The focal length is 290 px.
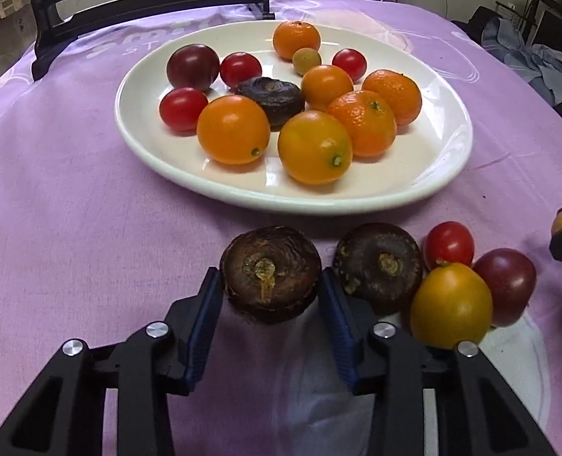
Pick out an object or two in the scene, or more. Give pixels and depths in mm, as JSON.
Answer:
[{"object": "red tomato", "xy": [449, 243], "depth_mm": 118}, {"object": "yellow tomato", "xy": [451, 305], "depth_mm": 96}, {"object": "dark purple tomato", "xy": [506, 285], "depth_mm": 101}, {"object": "white plate", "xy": [438, 173], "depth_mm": 130}, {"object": "dark brown fruit", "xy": [272, 274], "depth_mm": 110}]

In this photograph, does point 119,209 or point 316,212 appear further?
point 119,209

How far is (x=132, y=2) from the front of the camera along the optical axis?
0.910 ft

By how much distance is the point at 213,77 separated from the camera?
7.45 inches

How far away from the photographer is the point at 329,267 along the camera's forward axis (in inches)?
4.72

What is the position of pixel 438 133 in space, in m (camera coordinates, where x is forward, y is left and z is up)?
(0.177, -0.114, 0.066)

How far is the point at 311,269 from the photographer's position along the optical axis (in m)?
0.11

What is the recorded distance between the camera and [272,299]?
0.11 meters

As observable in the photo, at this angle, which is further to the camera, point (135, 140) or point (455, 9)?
point (455, 9)

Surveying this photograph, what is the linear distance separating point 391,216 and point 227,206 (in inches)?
3.53

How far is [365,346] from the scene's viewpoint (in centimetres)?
7.7

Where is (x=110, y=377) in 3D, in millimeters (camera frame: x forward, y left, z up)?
(64, 48, -44)

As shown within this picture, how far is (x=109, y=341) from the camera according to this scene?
104 millimetres

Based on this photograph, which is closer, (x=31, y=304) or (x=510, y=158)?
(x=31, y=304)

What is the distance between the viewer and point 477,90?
0.845 ft

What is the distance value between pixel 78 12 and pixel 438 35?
0.58m

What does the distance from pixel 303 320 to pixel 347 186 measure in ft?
0.24

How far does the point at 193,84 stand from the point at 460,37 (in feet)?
1.65
